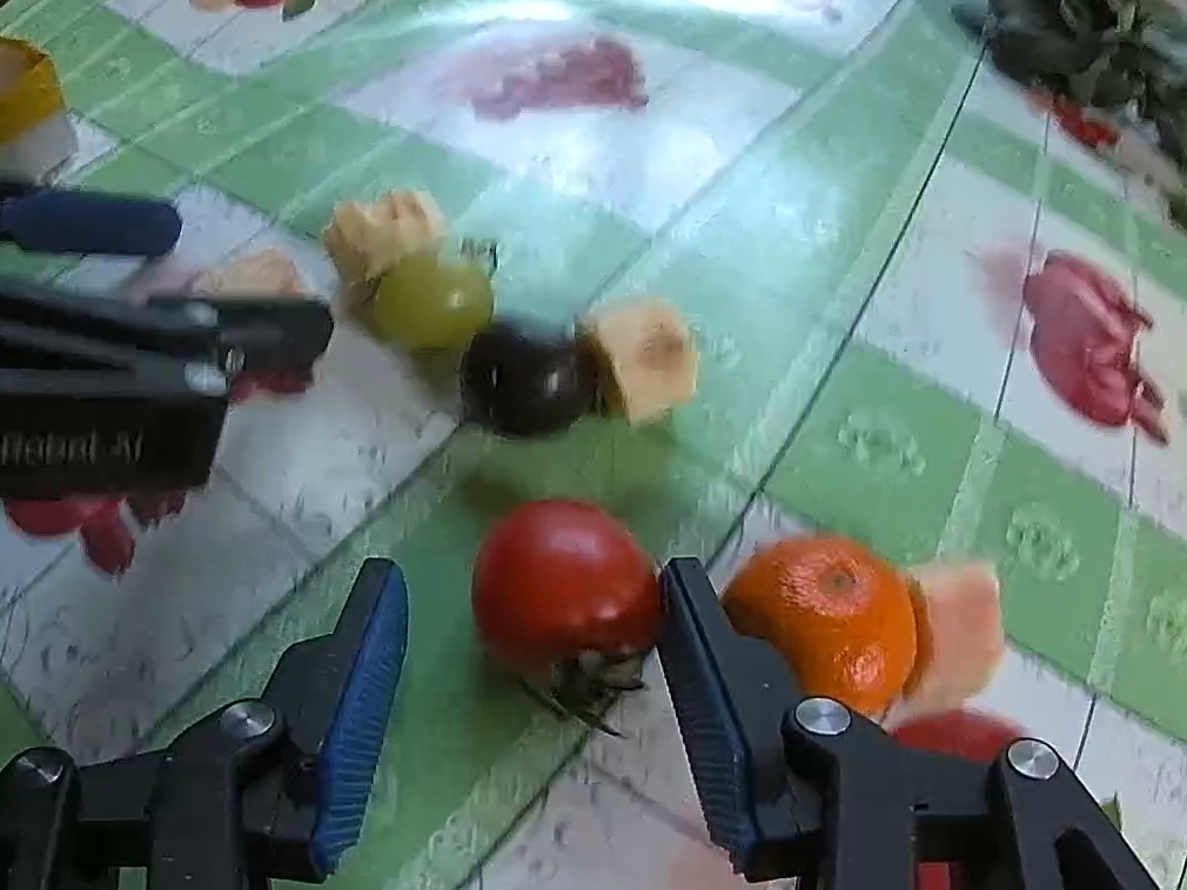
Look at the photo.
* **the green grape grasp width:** 0.028 m
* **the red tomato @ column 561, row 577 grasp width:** 0.030 m
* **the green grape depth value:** 0.161 m
